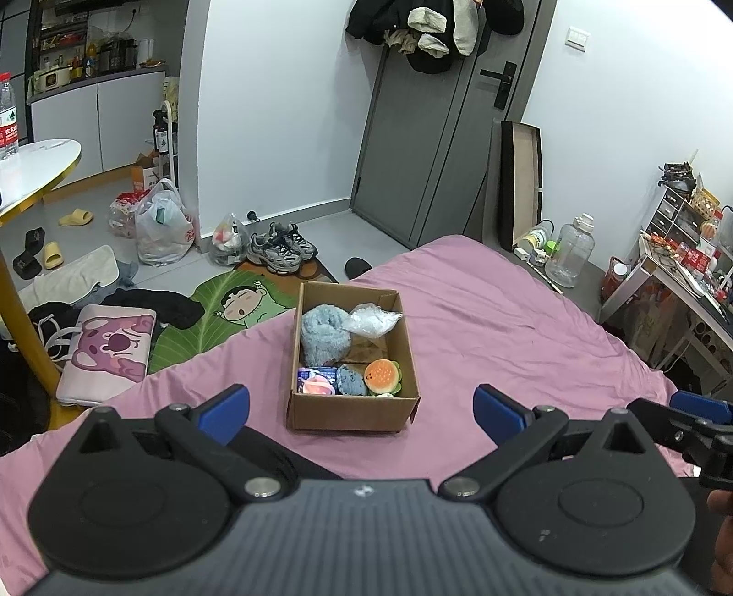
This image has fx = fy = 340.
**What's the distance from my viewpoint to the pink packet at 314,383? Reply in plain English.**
In camera coordinates, the pink packet at 314,383 has a depth of 16.6 inches.

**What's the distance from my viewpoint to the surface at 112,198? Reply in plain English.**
In camera coordinates, the surface at 112,198 has a depth of 59.5 inches.

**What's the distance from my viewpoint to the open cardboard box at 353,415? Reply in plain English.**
In camera coordinates, the open cardboard box at 353,415 has a depth of 15.3 inches.

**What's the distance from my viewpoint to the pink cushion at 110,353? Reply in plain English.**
In camera coordinates, the pink cushion at 110,353 has a depth of 30.1 inches.

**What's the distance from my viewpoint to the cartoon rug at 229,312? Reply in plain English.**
In camera coordinates, the cartoon rug at 229,312 has a depth of 44.2 inches.

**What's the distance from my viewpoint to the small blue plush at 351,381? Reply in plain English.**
In camera coordinates, the small blue plush at 351,381 has a depth of 17.5 inches.

